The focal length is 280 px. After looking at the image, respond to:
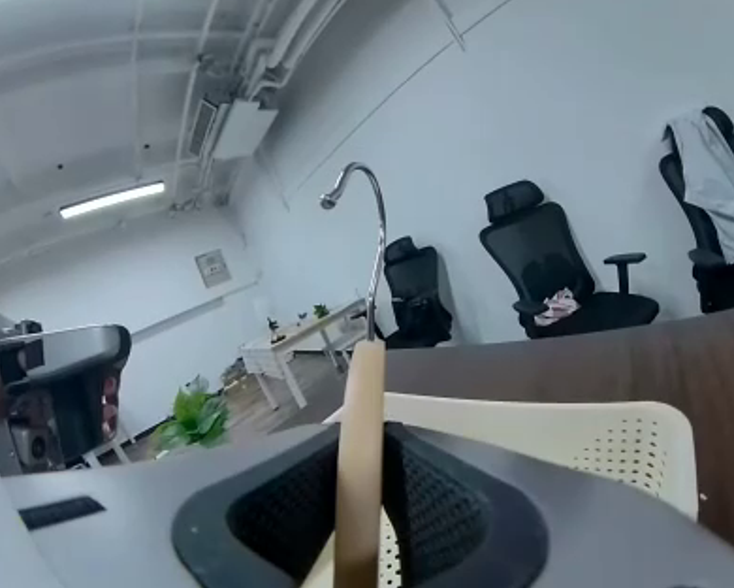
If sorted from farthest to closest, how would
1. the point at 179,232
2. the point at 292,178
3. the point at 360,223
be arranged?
the point at 179,232 → the point at 292,178 → the point at 360,223

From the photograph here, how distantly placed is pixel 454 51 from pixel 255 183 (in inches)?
127.69

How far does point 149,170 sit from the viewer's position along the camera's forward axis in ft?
9.824

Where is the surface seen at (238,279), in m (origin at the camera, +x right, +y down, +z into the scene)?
(-2.195, -0.234, 4.599)

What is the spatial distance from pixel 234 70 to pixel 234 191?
2.542 m

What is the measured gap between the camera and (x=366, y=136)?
2175 millimetres

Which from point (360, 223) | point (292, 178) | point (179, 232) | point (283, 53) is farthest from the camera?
point (179, 232)

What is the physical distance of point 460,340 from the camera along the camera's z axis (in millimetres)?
2260

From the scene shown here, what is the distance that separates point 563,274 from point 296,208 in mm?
2828

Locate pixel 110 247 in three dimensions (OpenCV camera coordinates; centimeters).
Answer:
(-382.1, -66.0, 335.7)

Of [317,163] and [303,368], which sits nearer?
[317,163]

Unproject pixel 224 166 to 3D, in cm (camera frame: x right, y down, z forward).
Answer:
(-214.1, -189.9, 379.5)

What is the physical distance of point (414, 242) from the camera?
2.230 metres

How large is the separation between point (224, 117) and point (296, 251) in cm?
177.2

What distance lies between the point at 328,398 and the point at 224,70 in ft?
9.622

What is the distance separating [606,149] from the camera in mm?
1091

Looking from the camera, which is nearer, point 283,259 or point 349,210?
point 349,210

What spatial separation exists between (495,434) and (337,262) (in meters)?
2.857

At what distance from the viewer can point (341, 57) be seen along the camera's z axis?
2004 millimetres

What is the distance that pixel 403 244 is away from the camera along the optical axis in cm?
212.6

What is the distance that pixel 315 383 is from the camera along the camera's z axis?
3084 mm

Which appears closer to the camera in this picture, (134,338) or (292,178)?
(292,178)

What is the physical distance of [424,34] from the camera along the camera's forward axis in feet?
4.865
